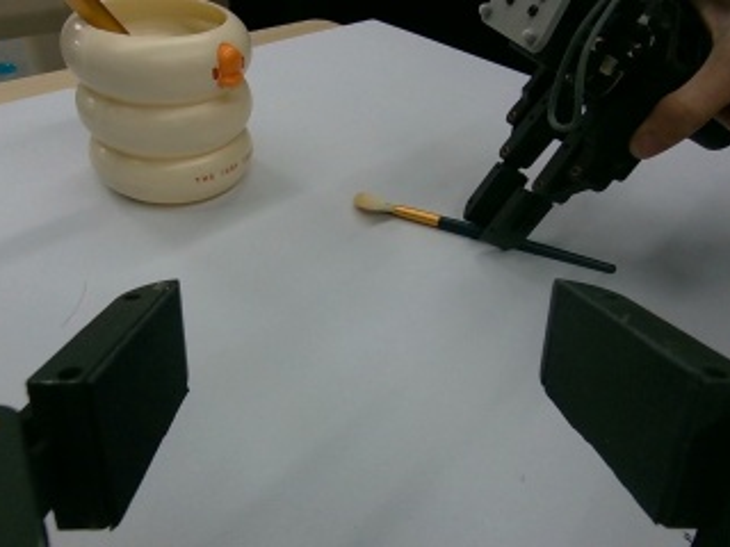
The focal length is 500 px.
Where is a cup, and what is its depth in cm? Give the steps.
Pixel: (163, 96)
Edge pixels: (78, 104), (251, 98)
Size in pixels = √((251 - 78)² + (104 - 98)²) = 173 px
Actual size ≈ 9.7 cm
Depth = focal length × actual size / size in pixels = 500 × 9.7 / 173 = 28.0 cm
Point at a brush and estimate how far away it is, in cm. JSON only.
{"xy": [368, 201], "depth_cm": 32.3}
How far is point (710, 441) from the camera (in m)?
0.066
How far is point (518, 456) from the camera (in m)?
0.204
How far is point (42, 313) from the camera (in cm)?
23.6
